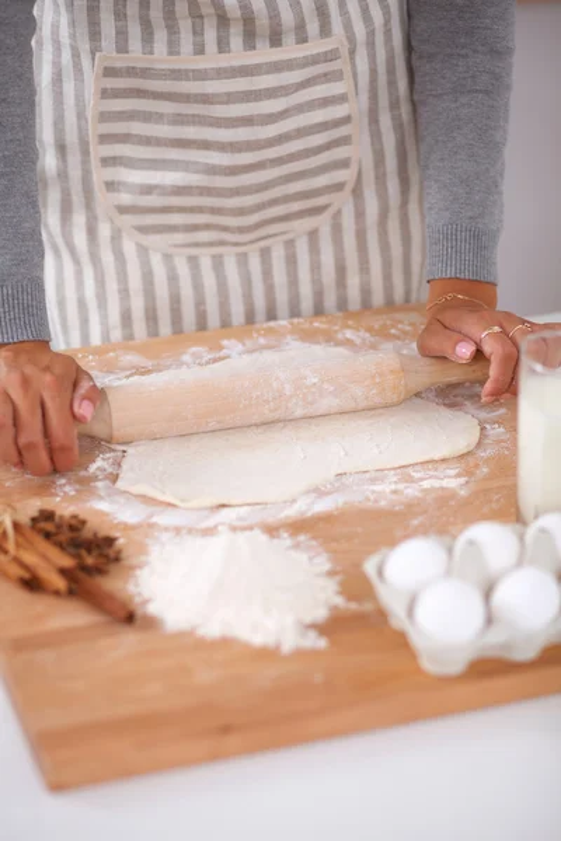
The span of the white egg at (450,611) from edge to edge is 4.3 cm.
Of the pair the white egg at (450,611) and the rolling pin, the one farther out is the rolling pin.
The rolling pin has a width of 4.6 cm.
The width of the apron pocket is 24.9 cm.
